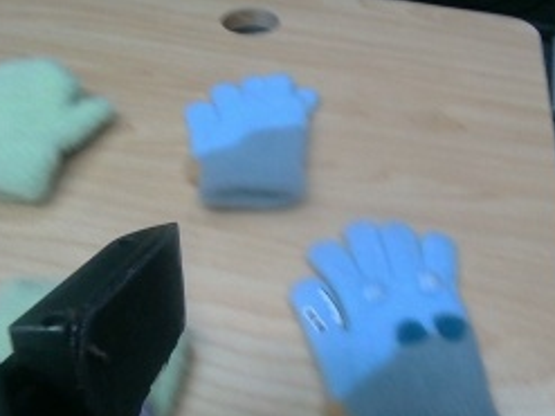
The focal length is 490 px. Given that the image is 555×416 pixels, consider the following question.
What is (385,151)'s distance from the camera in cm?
30.9

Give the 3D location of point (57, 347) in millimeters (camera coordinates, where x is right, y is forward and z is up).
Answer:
(-27, 63, -17)

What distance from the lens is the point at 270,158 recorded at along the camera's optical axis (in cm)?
28.2

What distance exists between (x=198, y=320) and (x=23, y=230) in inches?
4.43

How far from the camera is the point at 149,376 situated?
8.2 cm

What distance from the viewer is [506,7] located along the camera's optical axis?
1786mm

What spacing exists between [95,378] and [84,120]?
27.1 cm

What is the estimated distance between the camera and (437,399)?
7.17 inches

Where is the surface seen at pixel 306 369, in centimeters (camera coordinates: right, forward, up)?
(1.3, 21.0, -7.1)

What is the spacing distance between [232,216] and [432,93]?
0.185 m

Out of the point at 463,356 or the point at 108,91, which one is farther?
the point at 108,91

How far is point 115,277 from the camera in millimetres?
75

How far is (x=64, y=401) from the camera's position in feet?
0.216

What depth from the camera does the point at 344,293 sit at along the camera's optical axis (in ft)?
0.741

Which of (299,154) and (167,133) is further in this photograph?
(167,133)

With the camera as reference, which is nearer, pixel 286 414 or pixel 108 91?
pixel 286 414

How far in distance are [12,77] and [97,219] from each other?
0.123 metres

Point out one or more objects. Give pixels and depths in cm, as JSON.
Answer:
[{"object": "blue glove", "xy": [250, 142], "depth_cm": 29.8}]
